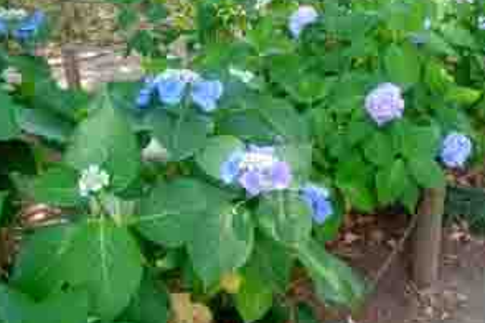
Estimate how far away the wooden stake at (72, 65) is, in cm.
295.7
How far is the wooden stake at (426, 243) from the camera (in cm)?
257.4
